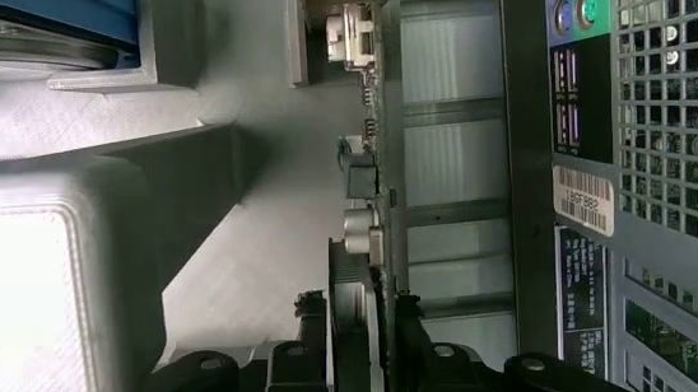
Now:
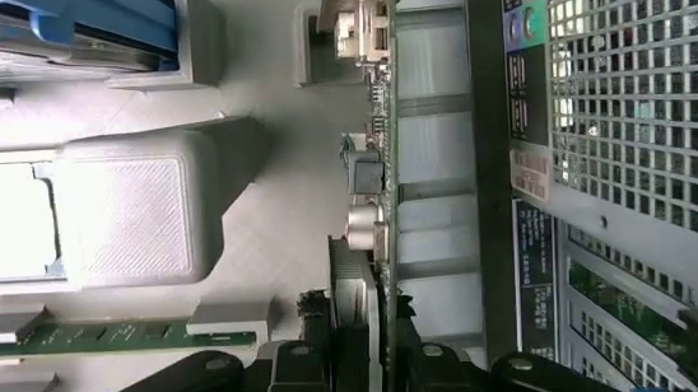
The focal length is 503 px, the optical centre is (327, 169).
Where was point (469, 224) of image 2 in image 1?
[499, 254]
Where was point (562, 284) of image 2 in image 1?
[615, 328]
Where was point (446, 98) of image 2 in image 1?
[473, 103]
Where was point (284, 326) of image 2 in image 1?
hidden
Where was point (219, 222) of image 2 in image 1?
[156, 304]
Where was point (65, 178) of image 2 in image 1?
out of view
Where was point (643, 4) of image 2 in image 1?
out of view
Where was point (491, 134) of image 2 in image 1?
[529, 146]
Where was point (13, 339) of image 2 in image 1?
out of view
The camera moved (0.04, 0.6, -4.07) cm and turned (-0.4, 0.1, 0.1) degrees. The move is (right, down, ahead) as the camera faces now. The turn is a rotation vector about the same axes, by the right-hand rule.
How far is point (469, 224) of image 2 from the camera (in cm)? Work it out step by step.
In image 1: (499, 254)
Lens distortion: small
With the camera's turn undone = (499, 254) rotated by (0.4, -0.1, -0.1) degrees = (498, 250)
Disparity in x = 498 − 469 = 29 px
Pixels from centre = 498 − 327 = 171 px
Depth = (focal length × move right − pixels from centre × move ahead) ÷ disparity = (503 × 0.04 − 171 × (-4.07)) ÷ 29 = (20.12 − (-695.97)) ÷ 29 = 716.09 ÷ 29 = 24.7 cm
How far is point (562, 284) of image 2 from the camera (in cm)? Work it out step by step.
In image 1: (615, 328)
Lens distortion: small
With the camera's turn undone = (615, 328) rotated by (0.4, -0.1, -0.1) degrees = (613, 323)
Disparity in x = 613 − 562 = 51 px
Pixels from centre = 613 − 327 = 286 px
Depth = (focal length × move right − pixels from centre × move ahead) ÷ disparity = (503 × 0.04 − 286 × (-4.07)) ÷ 51 = (20.12 − (-1164.02)) ÷ 51 = 1184.14 ÷ 51 = 23.2 cm
